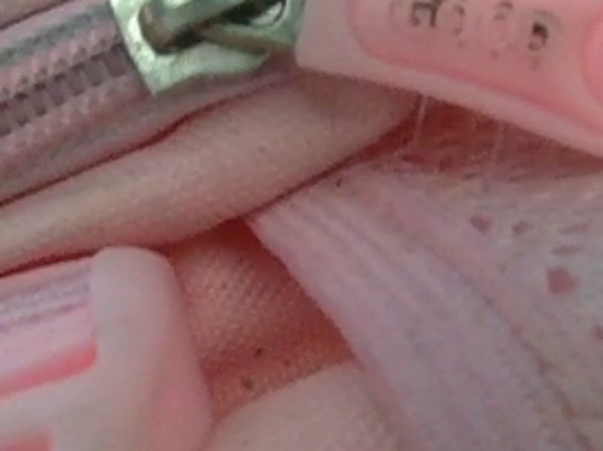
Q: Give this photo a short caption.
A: Close-up of pink fabric and zipper
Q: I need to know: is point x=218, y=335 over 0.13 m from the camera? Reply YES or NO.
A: NO.
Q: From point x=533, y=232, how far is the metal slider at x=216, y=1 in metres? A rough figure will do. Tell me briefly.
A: From point x=533, y=232 to the metal slider at x=216, y=1 it is 0.03 m.
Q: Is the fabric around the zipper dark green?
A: No, it's pink.
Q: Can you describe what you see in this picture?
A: It is a close-up of folded pink fabric with a zipper and its metal slider at the top left, plus smooth pink pieces at the top right and lower left.
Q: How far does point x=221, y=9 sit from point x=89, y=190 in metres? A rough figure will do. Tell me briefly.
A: Going straight from point x=89, y=190 to point x=221, y=9 covers 0.02 m.
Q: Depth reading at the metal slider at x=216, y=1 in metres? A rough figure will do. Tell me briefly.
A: In this image, the depth of the metal slider at x=216, y=1 is roughly 0.07 m.
